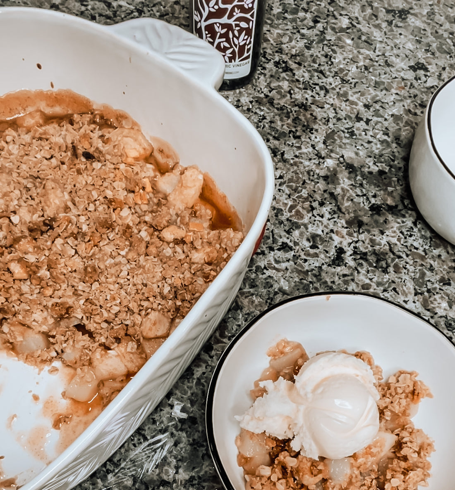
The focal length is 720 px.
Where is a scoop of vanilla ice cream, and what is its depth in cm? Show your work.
Position in the image: (320, 407)
Edges: (240, 422), (378, 396)
Apparent size = √((378 - 240)² + (422 - 396)²) = 140 px
True size ≈ 8.3 cm
Distance from the camera = focal length · true size / apparent size = 720 · 8.3 / 140 = 42.7 cm
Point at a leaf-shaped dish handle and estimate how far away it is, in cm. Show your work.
Position in the image: (176, 47)
Edges: (106, 26), (223, 73)
Apparent size = √((223 - 106)² + (73 - 26)²) = 126 px
True size ≈ 8.4 cm
Distance from the camera = focal length · true size / apparent size = 720 · 8.4 / 126 = 48.0 cm
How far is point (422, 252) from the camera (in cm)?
53.2
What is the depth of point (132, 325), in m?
0.467
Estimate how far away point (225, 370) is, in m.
0.436
